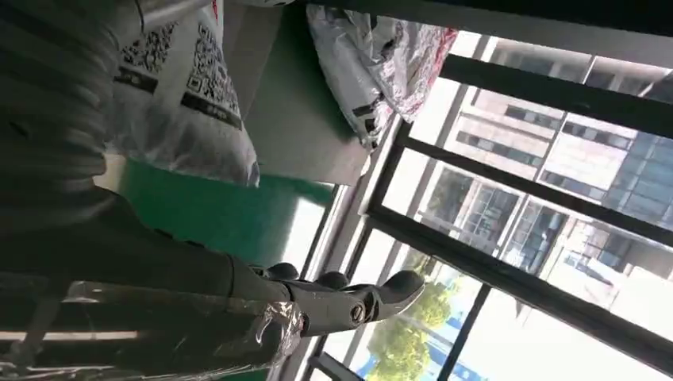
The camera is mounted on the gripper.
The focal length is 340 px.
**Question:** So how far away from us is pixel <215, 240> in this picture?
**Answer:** 514 mm

